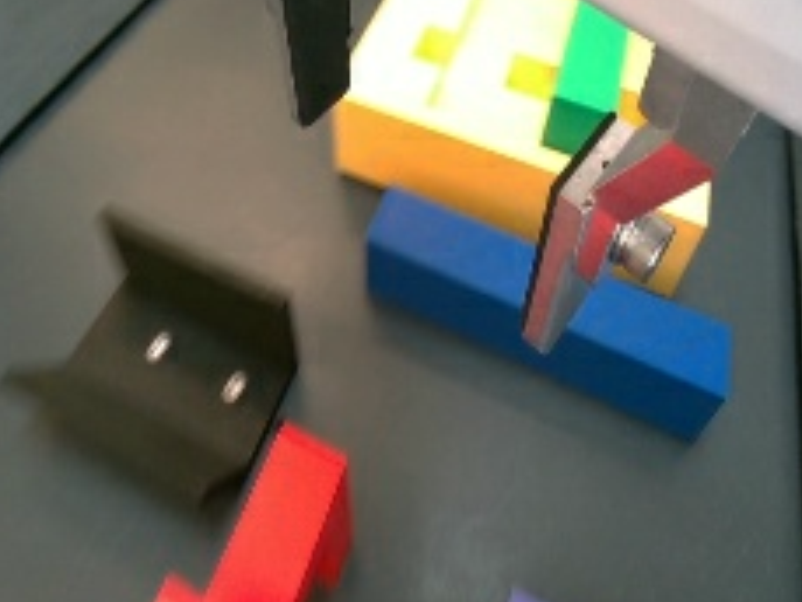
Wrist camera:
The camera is 27.0 centimeters above the table.
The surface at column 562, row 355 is 1.9 centimeters above the table.
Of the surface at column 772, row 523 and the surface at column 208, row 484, the surface at column 208, row 484 is higher.
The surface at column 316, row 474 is 6.7 centimeters above the table.
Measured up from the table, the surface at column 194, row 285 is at 3.4 centimeters.
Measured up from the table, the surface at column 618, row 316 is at 3.7 centimeters.
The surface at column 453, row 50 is 5.2 centimeters above the table.
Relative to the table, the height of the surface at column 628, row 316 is 3.7 centimeters.
